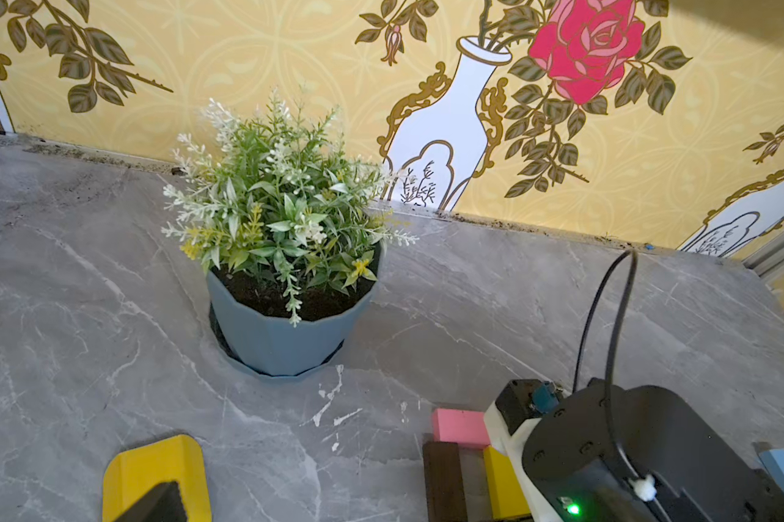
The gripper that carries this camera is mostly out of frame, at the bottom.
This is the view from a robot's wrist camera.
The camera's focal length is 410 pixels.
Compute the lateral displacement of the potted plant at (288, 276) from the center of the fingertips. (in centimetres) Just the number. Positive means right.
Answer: -5.2
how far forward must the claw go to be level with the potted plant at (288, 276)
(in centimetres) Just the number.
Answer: 15.6
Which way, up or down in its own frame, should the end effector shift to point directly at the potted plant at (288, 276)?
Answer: down
